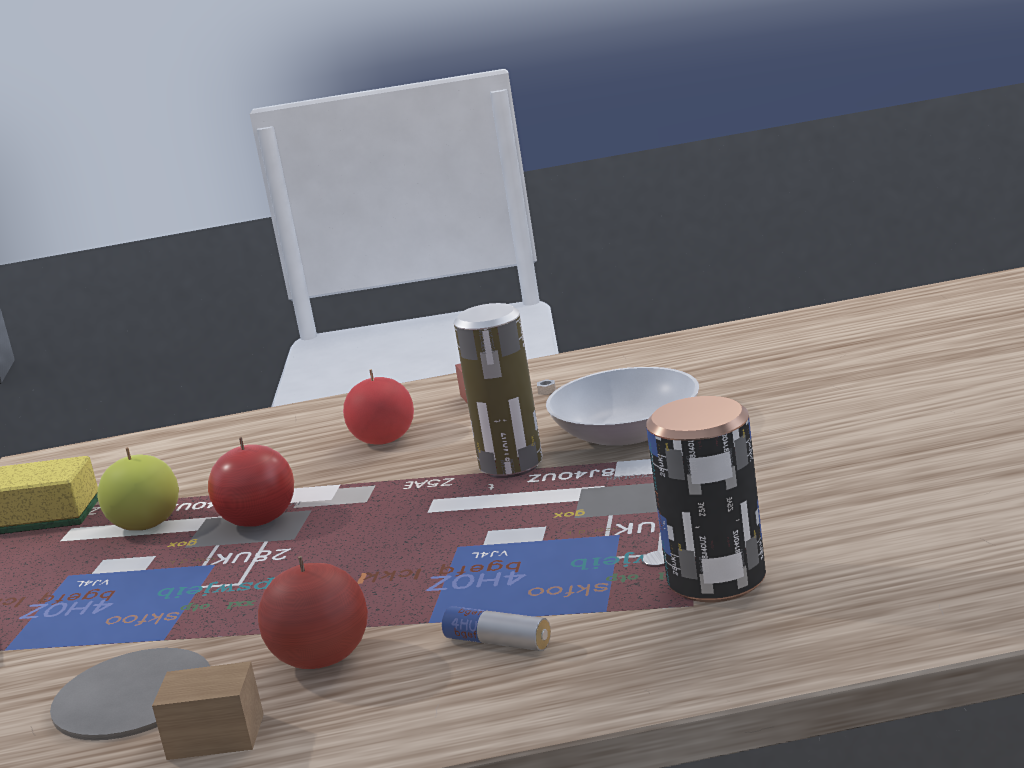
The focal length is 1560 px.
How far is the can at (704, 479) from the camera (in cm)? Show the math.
Physical span ≈ 13.3 cm
Opposite edges: (694, 397), (721, 601)
Span in the image = sqrt((721 - 694)^2 + (601 - 397)^2) = 206 px
Distance from the camera = focal length * physical span / span in the image = 1560 * 13.3 / 206 = 100.7 cm
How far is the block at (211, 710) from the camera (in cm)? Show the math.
Physical span ≈ 6.4 cm
Opposite edges: (155, 717), (260, 704)
Span in the image = sqrt((260 - 155)^2 + (717 - 704)^2) = 106 px
Distance from the camera = focal length * physical span / span in the image = 1560 * 6.4 / 106 = 94.2 cm
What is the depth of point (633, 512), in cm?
116.1
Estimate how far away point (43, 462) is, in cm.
133.8
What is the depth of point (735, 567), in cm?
100.3
